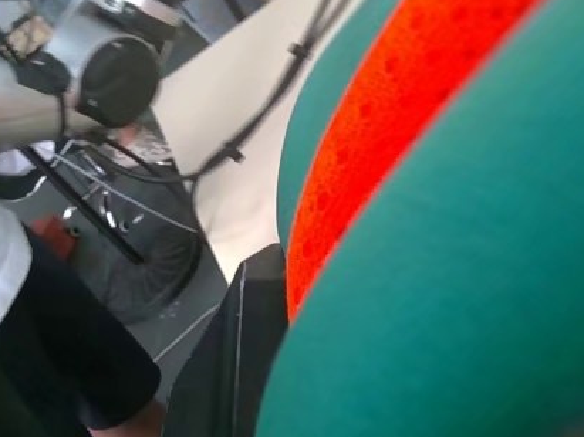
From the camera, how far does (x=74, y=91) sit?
358mm

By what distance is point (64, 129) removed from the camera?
1.197 feet

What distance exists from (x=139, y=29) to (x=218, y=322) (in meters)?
0.346

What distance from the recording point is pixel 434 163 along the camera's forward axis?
0.051 m

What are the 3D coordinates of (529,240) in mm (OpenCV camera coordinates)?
(19, 2, 46)

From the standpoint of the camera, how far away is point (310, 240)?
67mm

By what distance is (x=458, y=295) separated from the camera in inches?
1.88

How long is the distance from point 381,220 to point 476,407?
0.019 metres

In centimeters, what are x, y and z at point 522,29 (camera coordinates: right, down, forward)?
(2.0, -1.7, 5.0)

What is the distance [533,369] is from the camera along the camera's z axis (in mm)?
49

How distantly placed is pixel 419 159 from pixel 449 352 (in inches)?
0.68

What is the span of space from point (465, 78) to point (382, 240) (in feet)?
0.062

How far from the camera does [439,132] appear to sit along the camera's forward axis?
0.167 ft

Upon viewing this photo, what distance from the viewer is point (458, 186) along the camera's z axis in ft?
0.163

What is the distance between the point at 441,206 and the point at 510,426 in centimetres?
2.1

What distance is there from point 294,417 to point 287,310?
1.8cm

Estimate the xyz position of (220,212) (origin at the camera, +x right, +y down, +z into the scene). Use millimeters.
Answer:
(-58, -5, 459)

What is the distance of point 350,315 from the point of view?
0.175ft
